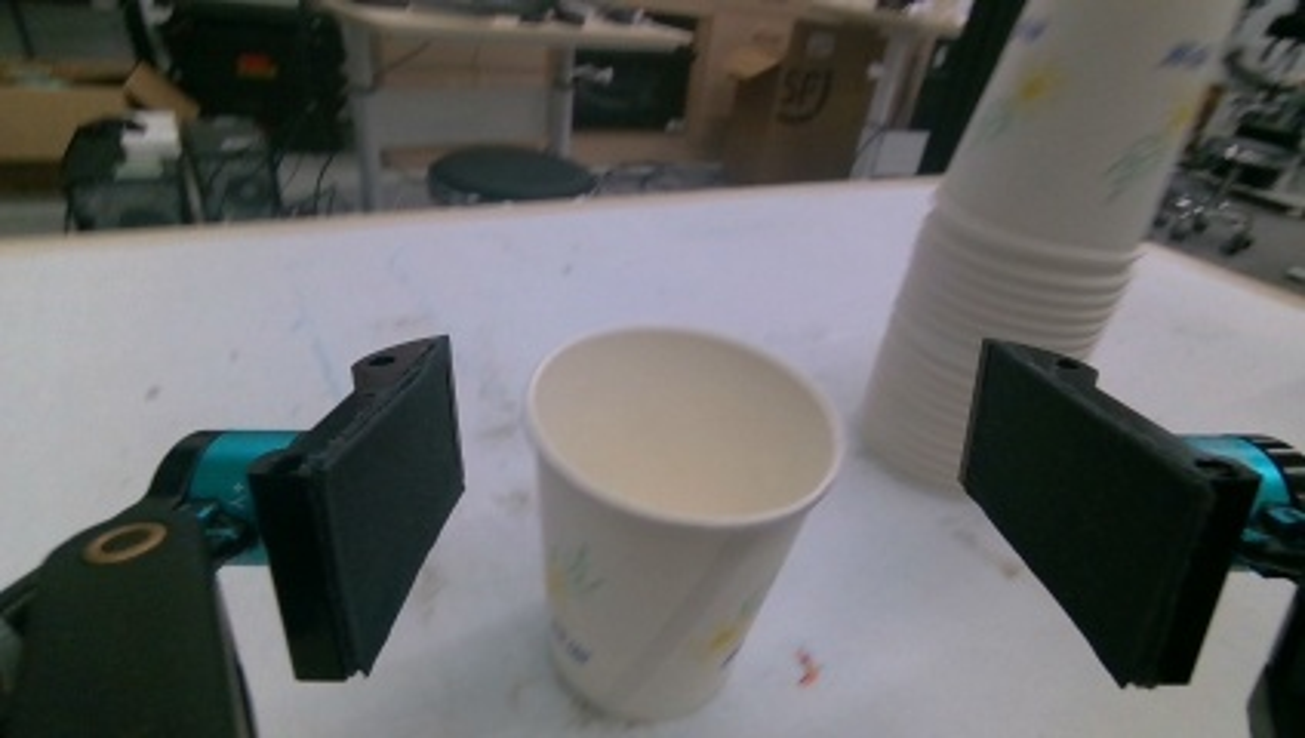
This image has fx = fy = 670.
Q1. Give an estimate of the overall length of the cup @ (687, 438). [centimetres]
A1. 9

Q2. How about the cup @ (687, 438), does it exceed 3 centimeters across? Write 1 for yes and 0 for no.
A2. 1

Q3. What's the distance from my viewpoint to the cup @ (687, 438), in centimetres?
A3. 17

